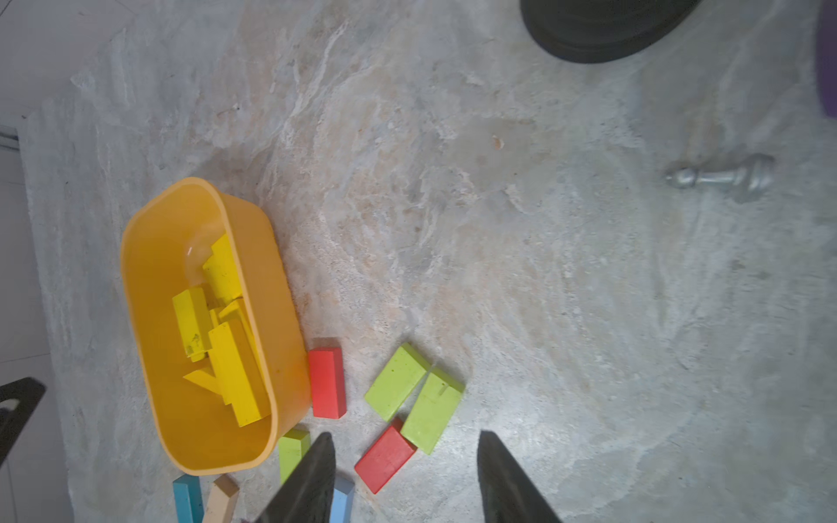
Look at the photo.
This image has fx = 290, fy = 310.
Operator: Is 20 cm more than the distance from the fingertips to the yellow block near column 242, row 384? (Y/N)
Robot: N
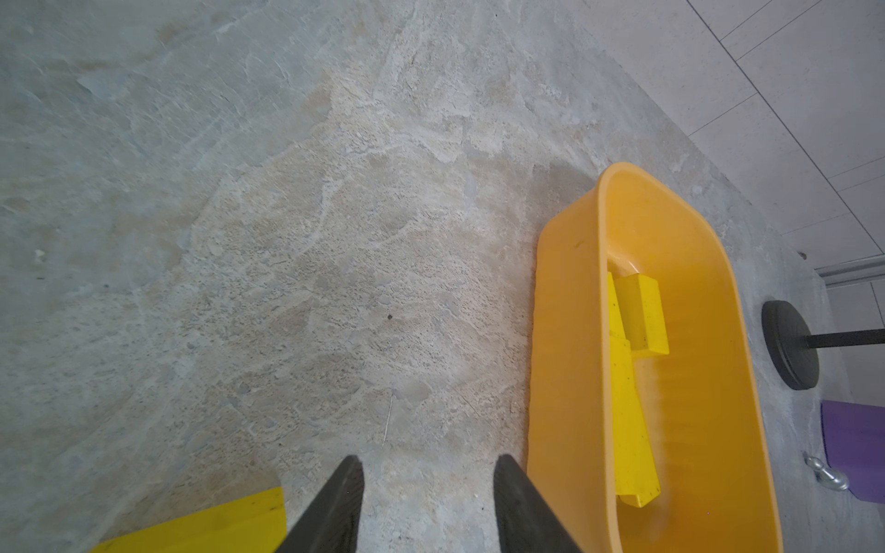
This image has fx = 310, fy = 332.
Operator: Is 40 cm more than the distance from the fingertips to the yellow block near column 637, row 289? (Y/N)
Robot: Y
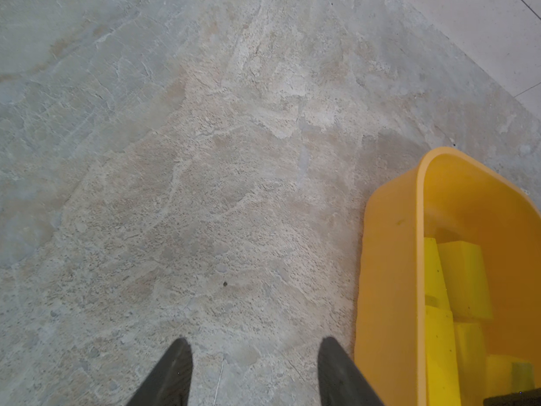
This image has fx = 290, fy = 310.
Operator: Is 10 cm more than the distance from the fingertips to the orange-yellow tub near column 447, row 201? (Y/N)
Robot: N
